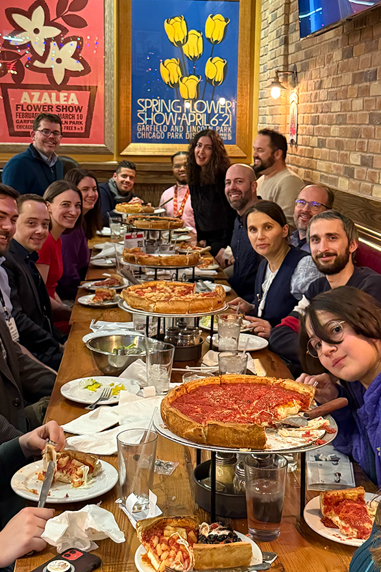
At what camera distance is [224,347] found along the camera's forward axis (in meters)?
2.36

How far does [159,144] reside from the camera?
667cm

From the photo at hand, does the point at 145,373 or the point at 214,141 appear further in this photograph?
the point at 214,141

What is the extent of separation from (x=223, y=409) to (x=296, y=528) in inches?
12.2

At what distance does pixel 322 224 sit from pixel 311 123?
2.28 m

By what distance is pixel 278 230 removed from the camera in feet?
11.2

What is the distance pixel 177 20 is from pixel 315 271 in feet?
12.8

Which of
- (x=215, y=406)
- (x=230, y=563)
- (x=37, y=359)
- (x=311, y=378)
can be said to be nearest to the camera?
(x=230, y=563)

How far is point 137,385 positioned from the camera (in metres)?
2.15

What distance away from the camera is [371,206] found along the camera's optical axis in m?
3.64

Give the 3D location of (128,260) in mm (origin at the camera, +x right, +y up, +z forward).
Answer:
(-302, 129, 3548)

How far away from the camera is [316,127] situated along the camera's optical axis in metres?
4.84

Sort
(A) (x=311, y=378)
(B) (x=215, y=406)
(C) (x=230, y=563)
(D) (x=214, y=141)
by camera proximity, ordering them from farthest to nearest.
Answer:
(D) (x=214, y=141) > (A) (x=311, y=378) > (B) (x=215, y=406) > (C) (x=230, y=563)

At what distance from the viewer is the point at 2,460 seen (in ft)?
6.22

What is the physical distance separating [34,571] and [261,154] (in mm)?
4139

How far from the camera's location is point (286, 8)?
218 inches

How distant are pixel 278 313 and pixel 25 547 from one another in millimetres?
2166

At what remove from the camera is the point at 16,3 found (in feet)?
20.3

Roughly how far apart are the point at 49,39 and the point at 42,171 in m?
1.66

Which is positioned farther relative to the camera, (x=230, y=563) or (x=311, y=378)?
(x=311, y=378)

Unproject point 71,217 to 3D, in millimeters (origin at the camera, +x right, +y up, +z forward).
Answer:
(-660, 384, 4015)

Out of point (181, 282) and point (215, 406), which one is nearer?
point (215, 406)

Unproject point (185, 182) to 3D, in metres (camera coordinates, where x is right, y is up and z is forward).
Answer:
(-0.04, 0.90, 6.20)
